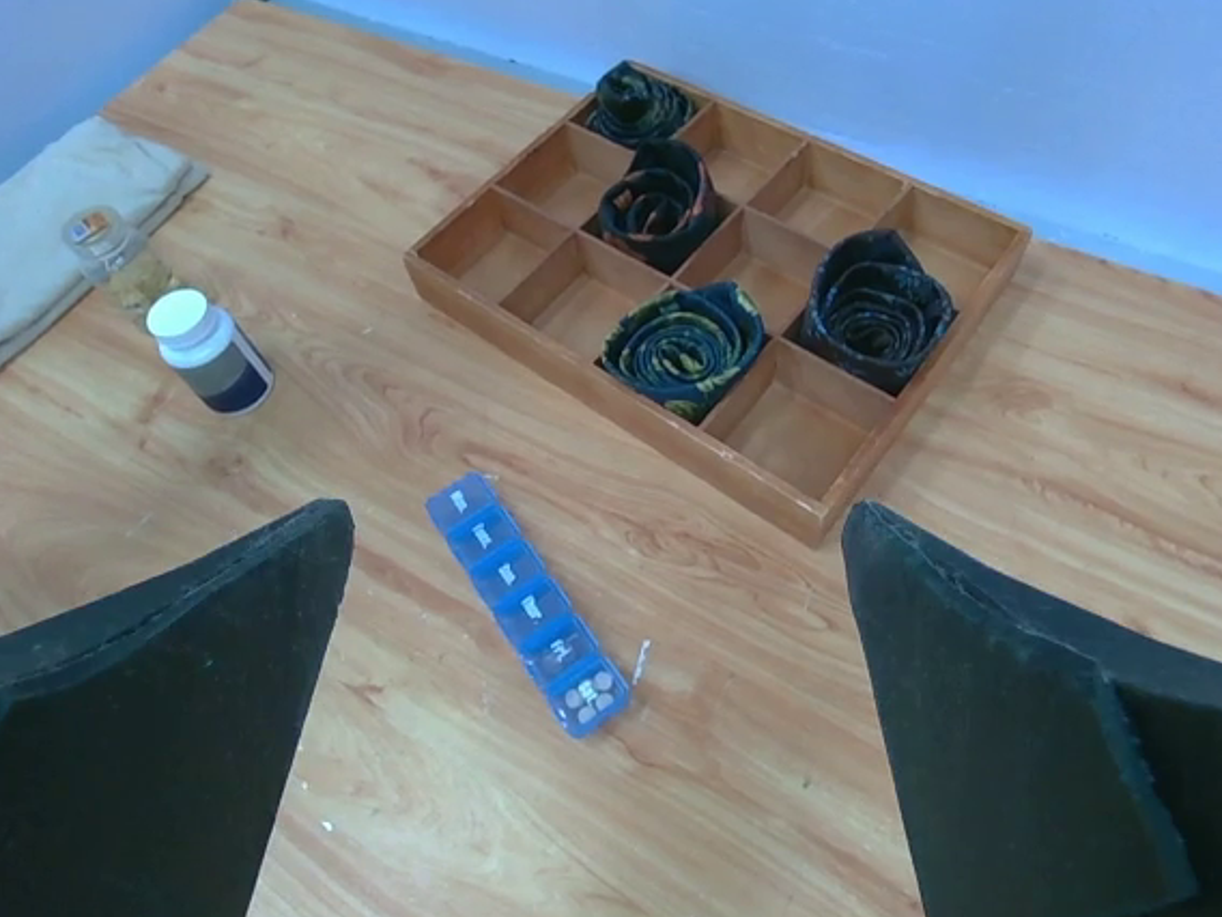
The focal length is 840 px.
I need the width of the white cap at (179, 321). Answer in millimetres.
Probably around 38 millimetres.
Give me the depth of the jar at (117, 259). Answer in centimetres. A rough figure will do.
The camera is 58 centimetres from the jar at (117, 259).
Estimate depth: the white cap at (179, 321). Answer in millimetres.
Somewhere near 525 millimetres.
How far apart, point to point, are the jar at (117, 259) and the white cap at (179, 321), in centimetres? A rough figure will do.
About 11 centimetres, straight-line.
